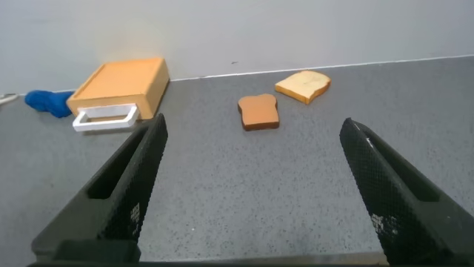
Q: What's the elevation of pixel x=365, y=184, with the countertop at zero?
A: Around 10.6 inches
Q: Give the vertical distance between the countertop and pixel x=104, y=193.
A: Around 11.4 inches
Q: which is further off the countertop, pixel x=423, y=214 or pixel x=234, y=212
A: Pixel x=423, y=214
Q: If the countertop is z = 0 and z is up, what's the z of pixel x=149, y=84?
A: Around 3.0 inches
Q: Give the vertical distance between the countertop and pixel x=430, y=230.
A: Around 11.3 inches
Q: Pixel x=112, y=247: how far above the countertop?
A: Around 11.7 inches
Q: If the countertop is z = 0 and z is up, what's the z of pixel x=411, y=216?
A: Around 11.2 inches
